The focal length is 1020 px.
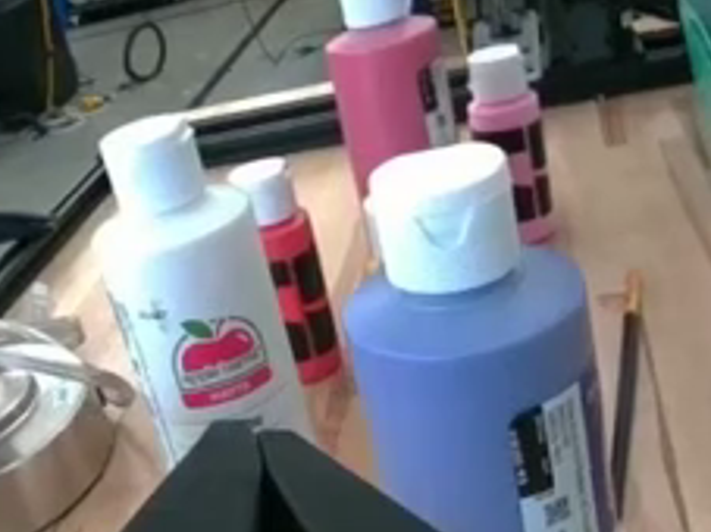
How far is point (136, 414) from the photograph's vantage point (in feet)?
1.51

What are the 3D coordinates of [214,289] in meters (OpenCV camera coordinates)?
(-0.042, 0.007, 0.296)

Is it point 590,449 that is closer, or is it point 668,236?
point 590,449

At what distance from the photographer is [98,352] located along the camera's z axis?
534mm

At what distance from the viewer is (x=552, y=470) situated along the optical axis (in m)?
0.22

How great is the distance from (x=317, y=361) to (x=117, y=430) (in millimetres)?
96

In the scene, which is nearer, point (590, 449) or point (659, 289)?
point (590, 449)

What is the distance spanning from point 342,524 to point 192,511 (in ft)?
0.04

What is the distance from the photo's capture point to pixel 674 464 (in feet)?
1.21

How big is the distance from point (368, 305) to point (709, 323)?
24.9 centimetres

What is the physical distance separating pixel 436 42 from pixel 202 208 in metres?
0.22

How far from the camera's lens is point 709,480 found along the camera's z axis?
14.06 inches

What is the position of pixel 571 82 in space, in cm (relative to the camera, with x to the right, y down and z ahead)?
(13.6, -11.9, 70.3)

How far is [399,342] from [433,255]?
0.78 inches

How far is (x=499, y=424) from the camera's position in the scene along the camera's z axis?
0.22 metres

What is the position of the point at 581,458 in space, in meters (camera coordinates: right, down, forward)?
(0.047, 0.041, 0.229)

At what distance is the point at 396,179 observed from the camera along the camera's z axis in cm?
22.7

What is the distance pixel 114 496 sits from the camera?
0.40 meters

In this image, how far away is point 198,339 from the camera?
30.3 centimetres
